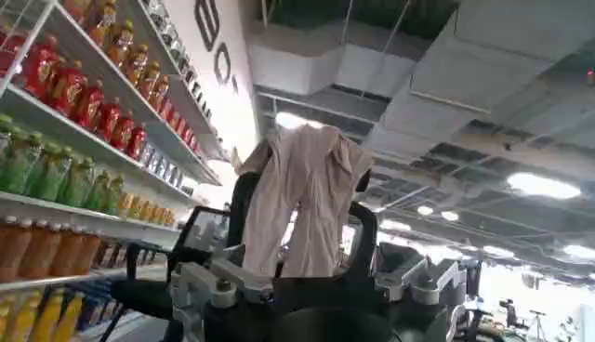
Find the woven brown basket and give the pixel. not in this picture
Find the pale pinkish-white cloth. Give the pixel, then the depth in cm. (302, 201), 73.8 cm
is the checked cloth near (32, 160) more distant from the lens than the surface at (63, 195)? not in view
